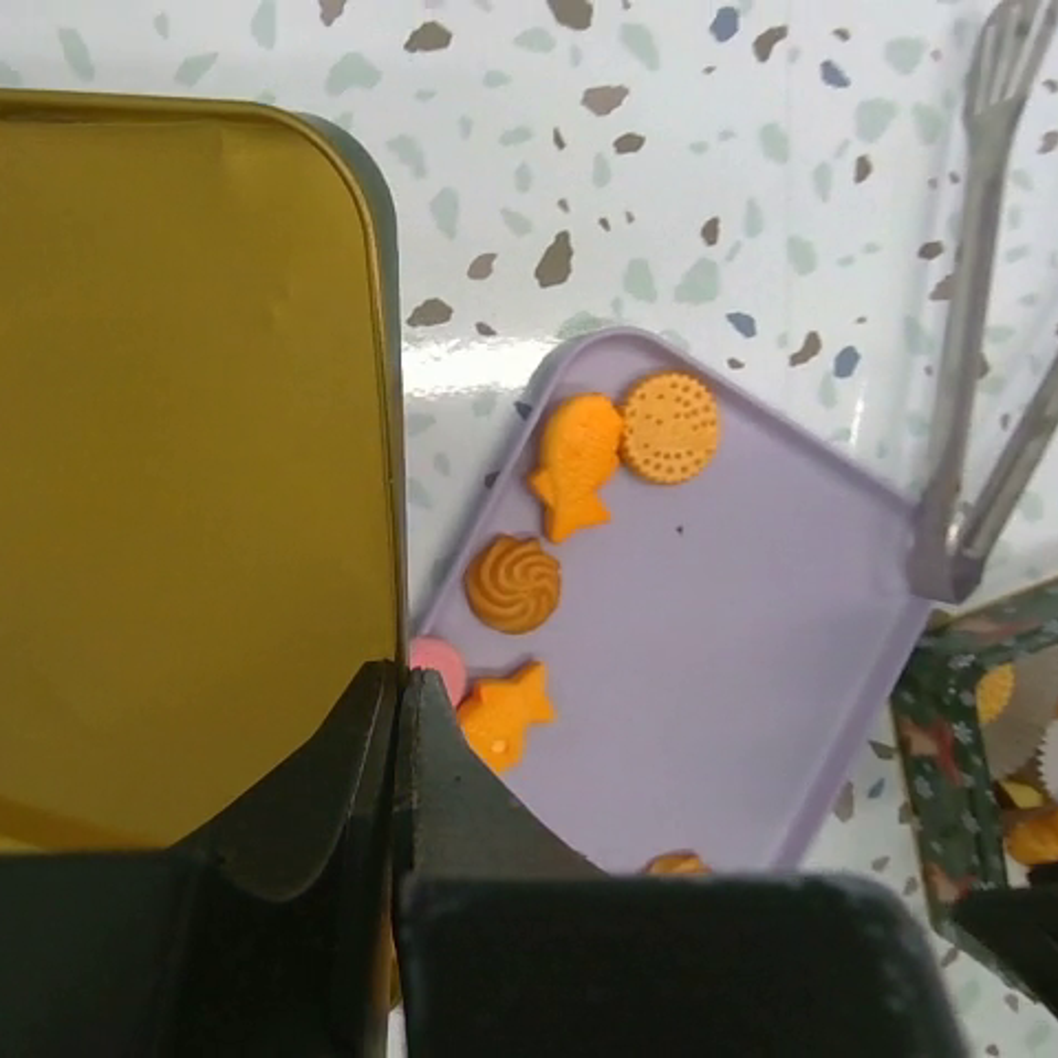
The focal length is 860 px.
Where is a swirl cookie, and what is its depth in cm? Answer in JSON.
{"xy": [514, 578], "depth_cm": 35.2}
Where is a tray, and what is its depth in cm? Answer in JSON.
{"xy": [735, 627], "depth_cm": 39.4}
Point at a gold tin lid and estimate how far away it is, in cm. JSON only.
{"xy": [69, 560], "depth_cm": 17.3}
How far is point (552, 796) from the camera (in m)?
0.38
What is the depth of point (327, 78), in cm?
32.9
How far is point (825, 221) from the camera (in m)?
0.39
